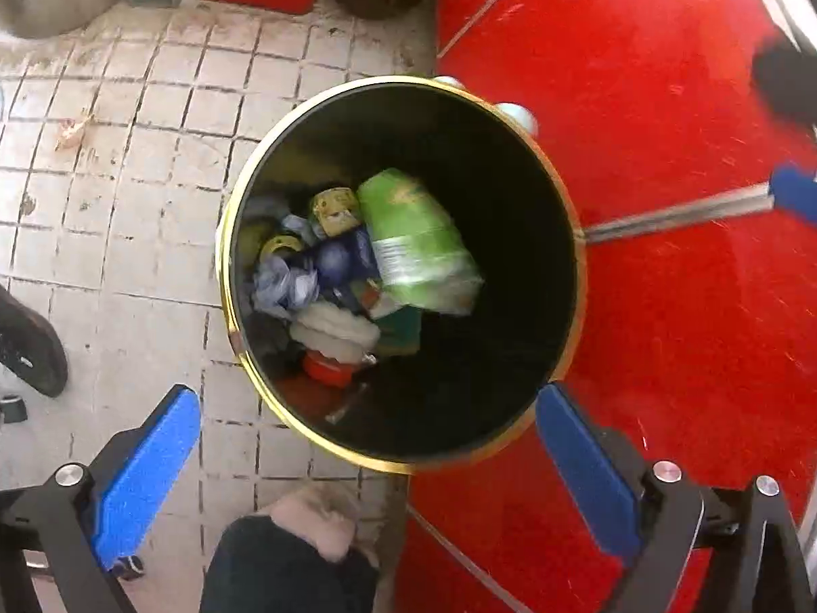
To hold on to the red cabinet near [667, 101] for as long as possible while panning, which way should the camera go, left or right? right
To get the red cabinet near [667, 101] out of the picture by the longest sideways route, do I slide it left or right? left
